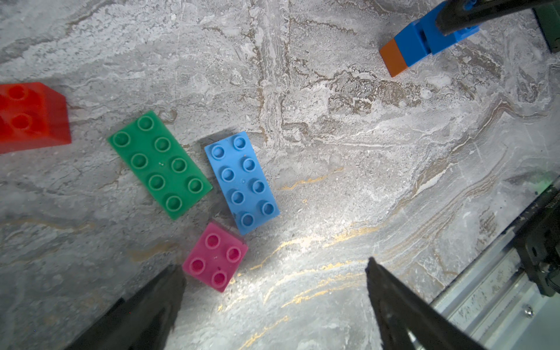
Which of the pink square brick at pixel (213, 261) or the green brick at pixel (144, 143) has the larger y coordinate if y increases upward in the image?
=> The green brick
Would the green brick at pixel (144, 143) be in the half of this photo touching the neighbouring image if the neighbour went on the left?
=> Yes
